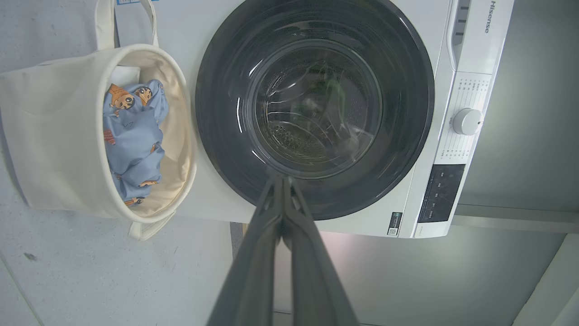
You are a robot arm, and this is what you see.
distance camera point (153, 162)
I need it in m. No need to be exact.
0.36 metres.
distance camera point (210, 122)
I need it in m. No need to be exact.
0.49 metres.
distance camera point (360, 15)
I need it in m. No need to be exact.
0.41 metres.
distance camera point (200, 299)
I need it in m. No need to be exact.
1.08 metres.
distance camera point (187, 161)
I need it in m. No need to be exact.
0.53 metres.
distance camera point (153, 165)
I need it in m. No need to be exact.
0.37 metres.
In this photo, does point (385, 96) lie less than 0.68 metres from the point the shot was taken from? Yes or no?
Yes.
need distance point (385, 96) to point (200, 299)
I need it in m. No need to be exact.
1.21 metres.
